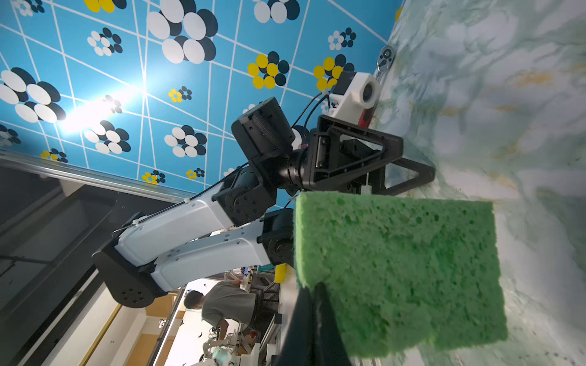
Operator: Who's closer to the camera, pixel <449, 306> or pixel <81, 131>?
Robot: pixel <449, 306>
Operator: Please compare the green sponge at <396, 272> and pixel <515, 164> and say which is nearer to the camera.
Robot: The nearer one is the green sponge at <396, 272>.
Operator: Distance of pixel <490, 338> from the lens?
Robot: Roughly 10.3 centimeters.
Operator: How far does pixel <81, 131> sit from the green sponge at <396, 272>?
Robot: Estimated: 84.7 centimeters.
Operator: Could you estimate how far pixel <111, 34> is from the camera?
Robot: 45.5 centimeters.
